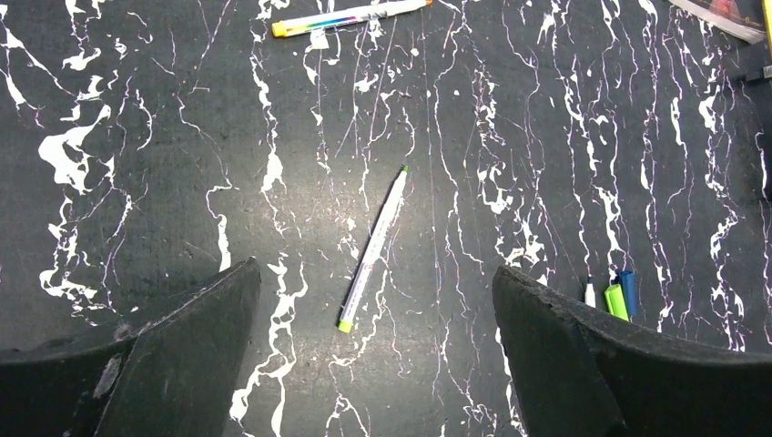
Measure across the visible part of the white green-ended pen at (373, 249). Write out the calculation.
True size ≈ 13.4 cm
Opposite edges: (342, 330), (406, 166)
Size in the image = √((406 - 342)² + (330 - 166)²) = 176 px
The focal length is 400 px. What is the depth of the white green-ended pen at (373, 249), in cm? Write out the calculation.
Depth = focal length × true size / size in the image = 400 × 13.4 / 176 = 30.5 cm
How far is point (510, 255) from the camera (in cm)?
34.3
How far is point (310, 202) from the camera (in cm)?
29.0
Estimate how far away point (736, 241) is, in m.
0.441
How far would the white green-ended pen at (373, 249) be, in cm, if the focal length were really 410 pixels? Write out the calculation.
Depth = focal length × true size / size in the image = 410 × 13.4 / 176 = 31.2 cm
